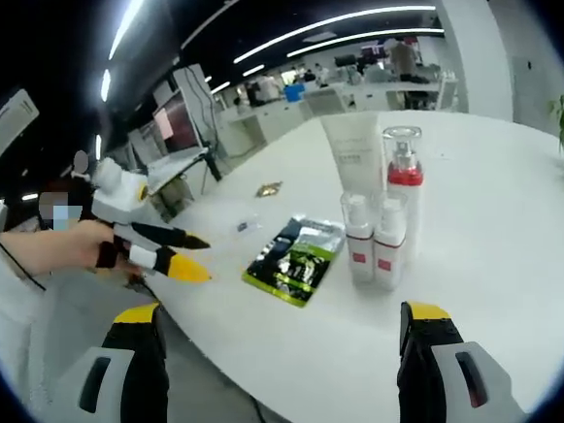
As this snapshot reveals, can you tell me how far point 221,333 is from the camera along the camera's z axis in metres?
0.234

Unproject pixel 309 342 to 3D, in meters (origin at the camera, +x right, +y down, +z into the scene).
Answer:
(0.030, 0.145, 0.193)

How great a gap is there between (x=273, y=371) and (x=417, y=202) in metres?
0.234

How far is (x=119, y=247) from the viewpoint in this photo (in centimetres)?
18.5

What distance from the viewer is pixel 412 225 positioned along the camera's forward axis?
7.50 inches

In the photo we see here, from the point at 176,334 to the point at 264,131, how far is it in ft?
10.324

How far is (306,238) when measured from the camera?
333mm

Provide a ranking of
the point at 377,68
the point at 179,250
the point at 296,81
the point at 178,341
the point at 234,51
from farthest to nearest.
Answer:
the point at 296,81
the point at 234,51
the point at 377,68
the point at 179,250
the point at 178,341

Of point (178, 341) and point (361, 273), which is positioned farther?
point (178, 341)

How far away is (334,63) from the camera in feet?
13.927

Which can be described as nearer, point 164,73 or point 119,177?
point 119,177

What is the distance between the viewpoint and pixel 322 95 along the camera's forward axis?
1.784m

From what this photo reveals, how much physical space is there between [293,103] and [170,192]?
6.347ft

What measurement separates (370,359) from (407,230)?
0.143 metres

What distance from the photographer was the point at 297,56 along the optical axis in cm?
443.0

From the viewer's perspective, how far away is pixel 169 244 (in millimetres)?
287

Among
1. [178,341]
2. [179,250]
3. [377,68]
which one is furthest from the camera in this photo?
[377,68]

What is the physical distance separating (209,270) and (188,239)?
0.255ft

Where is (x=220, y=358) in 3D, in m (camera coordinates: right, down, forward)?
(-0.076, 0.183, 0.201)

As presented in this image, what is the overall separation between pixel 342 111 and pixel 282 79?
12.842ft

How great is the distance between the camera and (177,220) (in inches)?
23.41

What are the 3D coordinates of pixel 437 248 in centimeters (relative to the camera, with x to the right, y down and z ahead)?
(21.5, 5.0, 22.2)

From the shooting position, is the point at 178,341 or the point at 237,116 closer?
the point at 178,341
